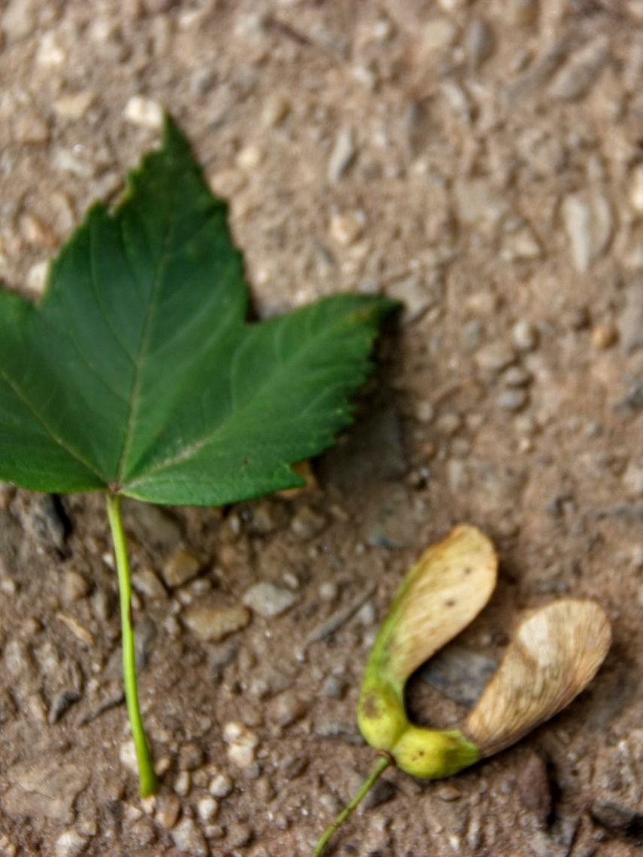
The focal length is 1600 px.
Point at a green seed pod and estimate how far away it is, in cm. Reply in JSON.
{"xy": [420, 638], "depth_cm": 24.7}
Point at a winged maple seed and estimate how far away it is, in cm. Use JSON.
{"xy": [539, 672], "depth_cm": 24.4}
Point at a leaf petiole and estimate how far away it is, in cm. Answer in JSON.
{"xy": [129, 650], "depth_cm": 24.1}
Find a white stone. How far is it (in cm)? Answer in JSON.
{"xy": [587, 227], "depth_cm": 27.2}
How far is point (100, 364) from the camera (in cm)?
25.4
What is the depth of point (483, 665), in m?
0.25
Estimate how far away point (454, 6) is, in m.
0.28
